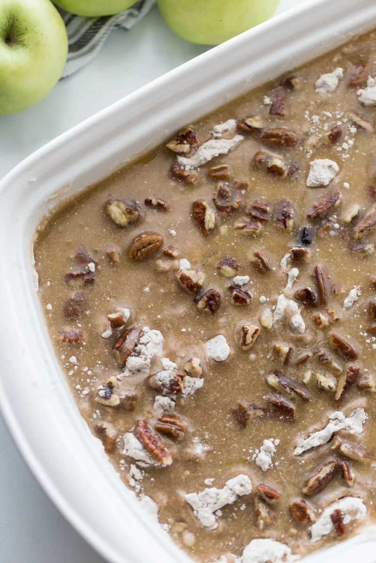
Give me the direct distance from the chopped pecan piece at (152, 443) to the white flour clump at (332, 428). I need it in cm. Leave out the unit. 9.6
From where this photo was taken, how far away is the white flour clump at (332, 428)? I need it in cm. Leave out the unit. 43.3
Okay, and how long is the white flour clump at (332, 428)? I need it in cm. Leave out the unit. 4.3
